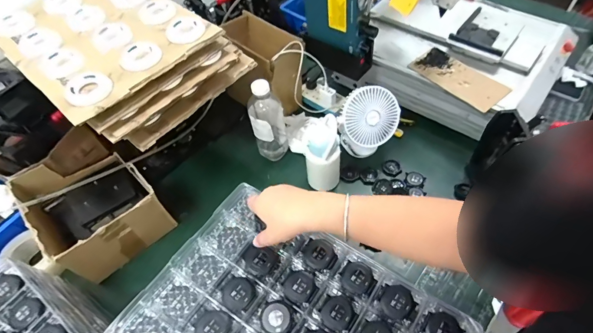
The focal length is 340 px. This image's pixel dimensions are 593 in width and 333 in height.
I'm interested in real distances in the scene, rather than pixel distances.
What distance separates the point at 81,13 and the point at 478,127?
0.972 m

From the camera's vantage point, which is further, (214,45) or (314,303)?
(214,45)

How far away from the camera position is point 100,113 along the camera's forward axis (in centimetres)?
62.5

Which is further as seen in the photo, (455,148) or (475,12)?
(475,12)

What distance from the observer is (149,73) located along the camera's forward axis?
65.6cm

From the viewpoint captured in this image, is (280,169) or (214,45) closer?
(214,45)

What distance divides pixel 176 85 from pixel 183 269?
1.194 ft

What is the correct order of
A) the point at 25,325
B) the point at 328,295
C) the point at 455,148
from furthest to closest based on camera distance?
the point at 455,148 > the point at 25,325 > the point at 328,295

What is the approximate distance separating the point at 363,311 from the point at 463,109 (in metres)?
0.637

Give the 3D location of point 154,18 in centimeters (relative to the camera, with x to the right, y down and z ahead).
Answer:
(-29.3, -30.8, 75.4)

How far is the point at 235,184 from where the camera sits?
2.999ft

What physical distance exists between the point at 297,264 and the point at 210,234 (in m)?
0.154

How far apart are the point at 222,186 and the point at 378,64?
1.820 feet

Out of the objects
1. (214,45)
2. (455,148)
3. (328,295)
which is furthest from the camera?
(455,148)

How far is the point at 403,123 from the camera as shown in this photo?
97.0 cm

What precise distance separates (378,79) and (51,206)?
0.916 meters

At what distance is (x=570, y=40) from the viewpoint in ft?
3.246

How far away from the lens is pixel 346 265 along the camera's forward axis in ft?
1.712

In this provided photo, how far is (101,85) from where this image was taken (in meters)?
0.636

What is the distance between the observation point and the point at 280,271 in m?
0.529

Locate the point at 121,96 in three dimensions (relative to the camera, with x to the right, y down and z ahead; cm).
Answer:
(-29.9, -12.0, 61.9)

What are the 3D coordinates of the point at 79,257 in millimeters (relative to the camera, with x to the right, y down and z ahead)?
(-431, 184, 709)

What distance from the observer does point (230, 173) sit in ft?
3.035
